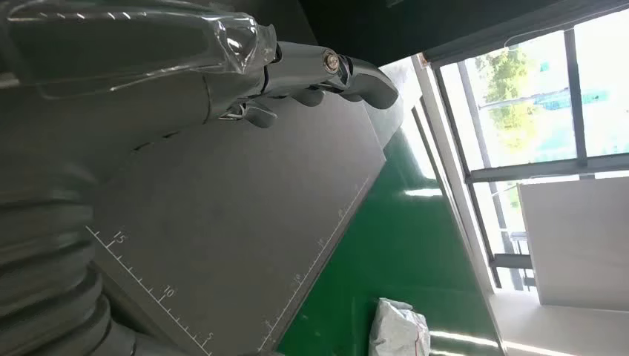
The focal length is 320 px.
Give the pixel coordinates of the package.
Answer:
[400, 325]

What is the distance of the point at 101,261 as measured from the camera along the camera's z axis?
0.581 ft

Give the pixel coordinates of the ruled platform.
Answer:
(245, 222)
